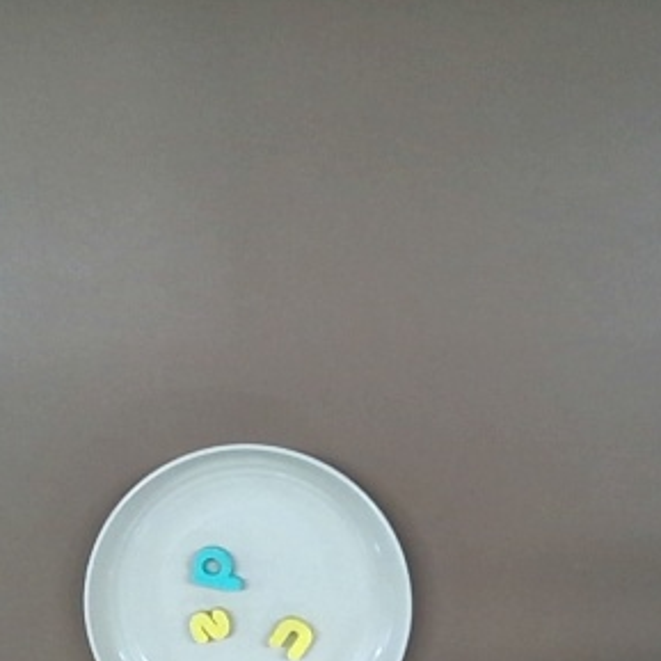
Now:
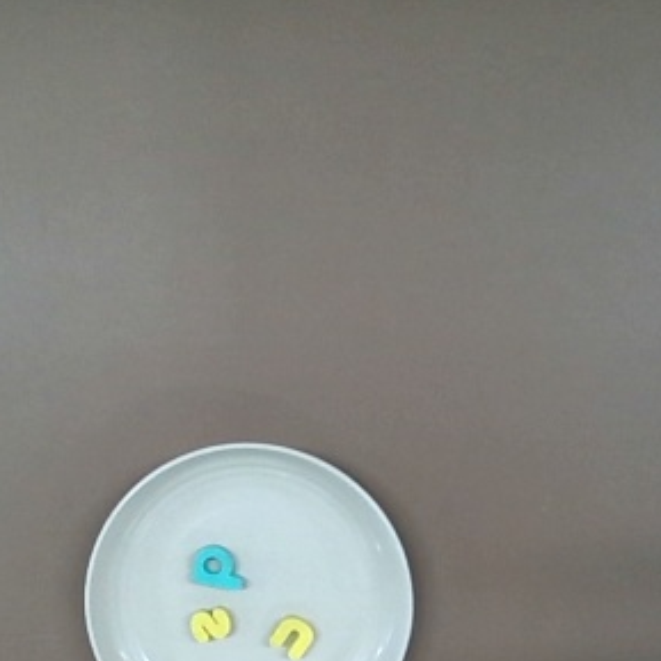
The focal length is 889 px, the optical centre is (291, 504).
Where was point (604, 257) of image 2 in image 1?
[602, 257]
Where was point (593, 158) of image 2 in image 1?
[591, 159]
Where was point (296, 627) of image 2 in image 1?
[295, 628]
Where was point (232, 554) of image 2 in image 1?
[231, 555]
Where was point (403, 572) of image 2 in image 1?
[402, 573]
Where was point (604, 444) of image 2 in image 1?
[603, 445]
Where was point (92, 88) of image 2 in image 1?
[90, 90]
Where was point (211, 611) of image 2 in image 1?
[210, 612]
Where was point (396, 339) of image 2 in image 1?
[395, 340]
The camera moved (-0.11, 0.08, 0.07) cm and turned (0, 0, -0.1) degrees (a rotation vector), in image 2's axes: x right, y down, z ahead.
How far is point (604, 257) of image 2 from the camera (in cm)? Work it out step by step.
In image 1: (602, 257)
Lens distortion: small
Corrected for the turn = (602, 257) rotated by (0, 0, 0.1) degrees = (602, 258)
Shift in x = 602 − 604 = -2 px, too small to triangulate
Depth ≈ 52.1 cm
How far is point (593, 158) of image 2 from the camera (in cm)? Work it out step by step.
In image 1: (591, 159)
Lens distortion: small
Corrected for the turn = (591, 159) rotated by (0, 0, 0.1) degrees = (592, 160)
Shift in y = 160 − 158 = 2 px, too small to triangulate
Depth ≈ 51.4 cm
